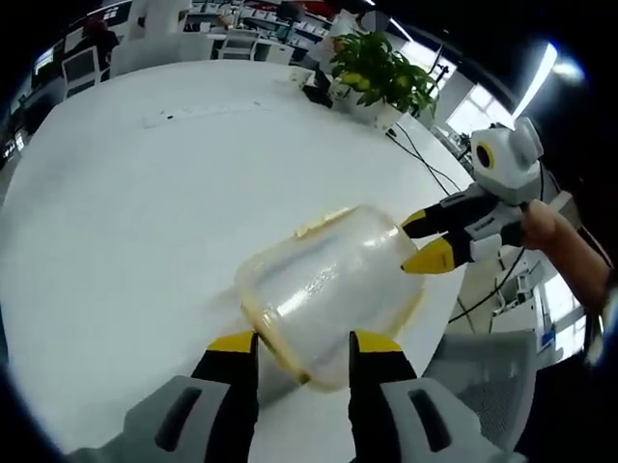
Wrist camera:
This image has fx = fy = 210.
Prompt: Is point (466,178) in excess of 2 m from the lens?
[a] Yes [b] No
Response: b

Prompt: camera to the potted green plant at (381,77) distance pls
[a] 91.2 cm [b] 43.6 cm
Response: b

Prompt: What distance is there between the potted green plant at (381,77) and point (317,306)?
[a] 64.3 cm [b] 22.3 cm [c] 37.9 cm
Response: a

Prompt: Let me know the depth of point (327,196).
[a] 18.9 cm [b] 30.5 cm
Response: b

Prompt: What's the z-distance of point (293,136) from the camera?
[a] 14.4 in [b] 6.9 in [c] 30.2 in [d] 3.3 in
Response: a

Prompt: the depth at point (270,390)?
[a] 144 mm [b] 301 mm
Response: a

